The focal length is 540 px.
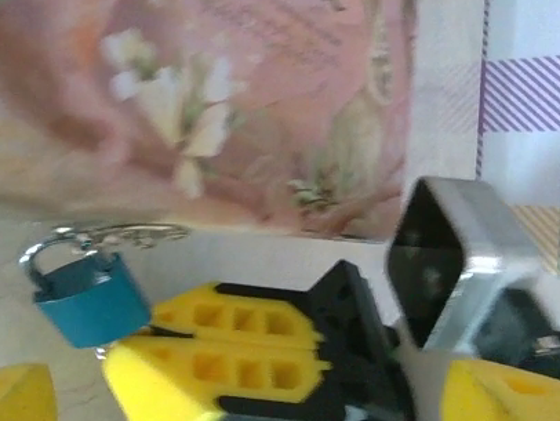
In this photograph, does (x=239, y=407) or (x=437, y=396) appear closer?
(x=239, y=407)

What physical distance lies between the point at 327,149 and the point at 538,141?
572 mm

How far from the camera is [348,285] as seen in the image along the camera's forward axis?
0.213 metres

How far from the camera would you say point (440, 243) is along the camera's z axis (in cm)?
15.9

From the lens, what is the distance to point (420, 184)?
6.77 inches

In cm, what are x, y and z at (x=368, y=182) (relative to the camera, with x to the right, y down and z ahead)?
(3.0, -0.9, 18.5)

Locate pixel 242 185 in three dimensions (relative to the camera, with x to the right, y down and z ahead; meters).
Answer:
(-0.009, -0.006, 0.130)

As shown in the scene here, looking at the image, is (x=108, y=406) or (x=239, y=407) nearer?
(x=239, y=407)

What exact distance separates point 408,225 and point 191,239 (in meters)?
0.101

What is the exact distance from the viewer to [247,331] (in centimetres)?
17.5

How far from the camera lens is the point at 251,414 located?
15.2 cm

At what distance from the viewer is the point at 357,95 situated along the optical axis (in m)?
0.175

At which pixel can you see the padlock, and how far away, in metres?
(93, 297), 0.140 metres

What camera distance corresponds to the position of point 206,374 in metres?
0.164

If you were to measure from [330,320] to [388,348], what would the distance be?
2.3 centimetres

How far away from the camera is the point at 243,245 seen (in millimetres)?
271

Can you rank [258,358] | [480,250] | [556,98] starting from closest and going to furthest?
[480,250] < [258,358] < [556,98]

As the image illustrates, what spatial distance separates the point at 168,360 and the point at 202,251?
0.091m
